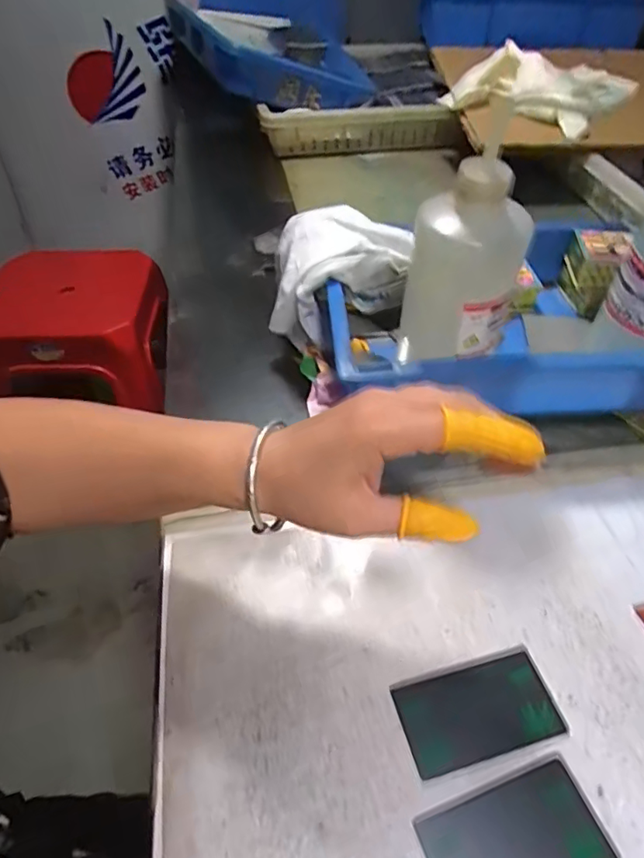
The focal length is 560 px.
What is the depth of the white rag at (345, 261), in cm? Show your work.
Edges: (320, 208), (320, 351)
Actual size ≈ 12.6 cm
Size in pixels = 351 − 208 = 143 px
Distance = focal length × actual size / size in pixels = 560 × 12.6 / 143 = 49.3 cm
